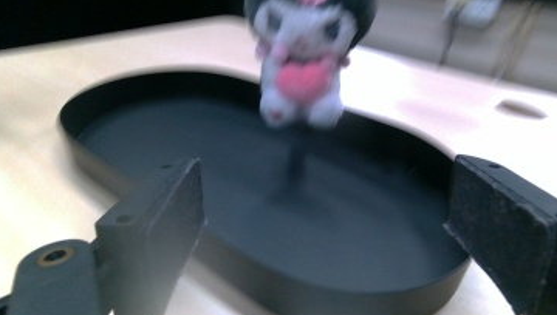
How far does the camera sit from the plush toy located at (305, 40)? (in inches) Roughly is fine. About 7 inches.
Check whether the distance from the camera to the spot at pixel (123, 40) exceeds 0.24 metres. Yes.
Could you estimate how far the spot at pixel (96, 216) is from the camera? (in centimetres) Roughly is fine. About 19 centimetres.
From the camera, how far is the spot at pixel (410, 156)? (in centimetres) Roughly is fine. About 23 centimetres.
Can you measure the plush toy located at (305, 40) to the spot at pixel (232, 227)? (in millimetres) About 111 millimetres.
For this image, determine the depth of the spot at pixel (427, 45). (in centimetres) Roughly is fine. About 130 centimetres.
